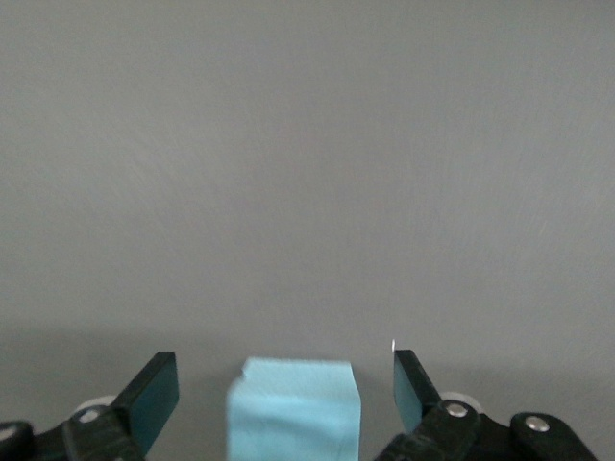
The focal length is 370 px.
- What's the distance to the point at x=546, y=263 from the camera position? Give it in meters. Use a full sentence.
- The depth of the point at x=546, y=263 is 0.216 m.
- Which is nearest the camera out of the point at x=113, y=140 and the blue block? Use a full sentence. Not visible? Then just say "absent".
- The nearer to the camera, of the point at x=113, y=140 and the blue block, is the blue block.
